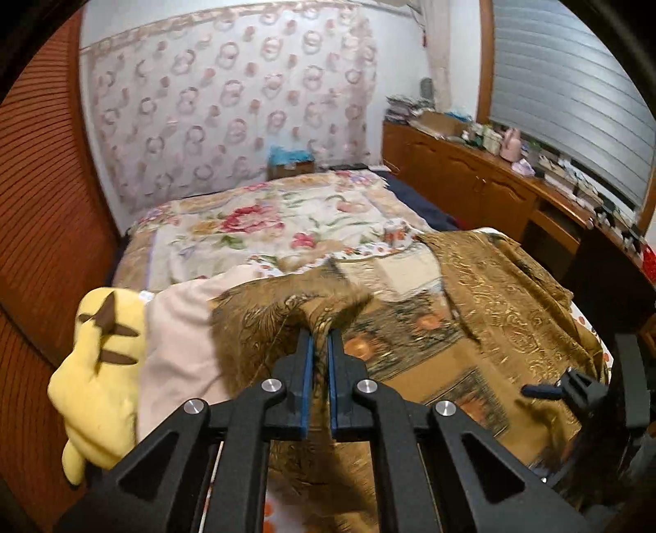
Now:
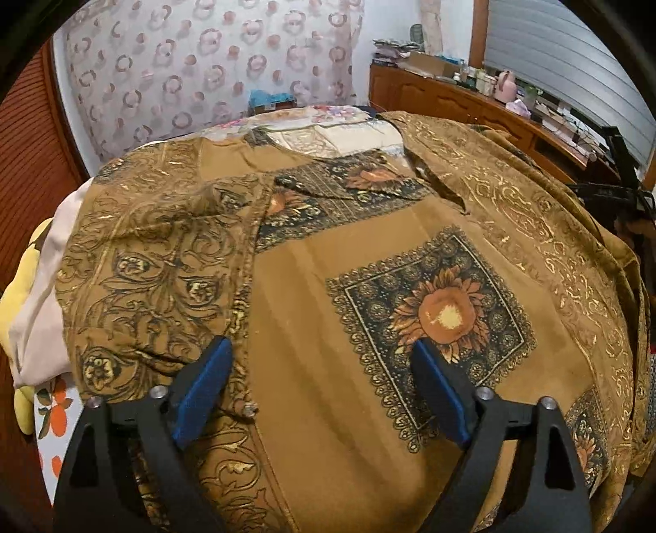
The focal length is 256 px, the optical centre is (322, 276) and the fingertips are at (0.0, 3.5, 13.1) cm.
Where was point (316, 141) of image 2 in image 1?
[379, 278]
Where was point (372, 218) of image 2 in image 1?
[427, 360]
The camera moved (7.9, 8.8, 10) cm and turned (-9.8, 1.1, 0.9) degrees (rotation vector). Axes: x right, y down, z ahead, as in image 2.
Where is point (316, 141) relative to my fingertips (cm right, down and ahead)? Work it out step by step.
Same point in image 1: (379, 278)
Lens distortion: too large to triangulate
Estimated depth ~ 24.8 cm
Right of the camera ~ -0.6 cm
Down from the camera ~ -14.6 cm
Offset = (right, down, depth) - fingertips = (-0.6, -14.6, 24.8) - (0.0, 3.5, 13.1) = (-0.6, -18.1, 11.7) cm
Between the fingers? no
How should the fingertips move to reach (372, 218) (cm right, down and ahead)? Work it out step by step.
Same point in image 1: (427, 360)
Lens distortion: too large to triangulate
Estimated depth ~ 17.1 cm
Right of the camera ~ 3.5 cm
Down from the camera ~ -4.0 cm
Offset = (right, down, depth) - fingertips = (3.5, -4.0, 17.1) - (0.0, 3.5, 13.1) = (3.5, -7.5, 4.0) cm
Between the fingers? no
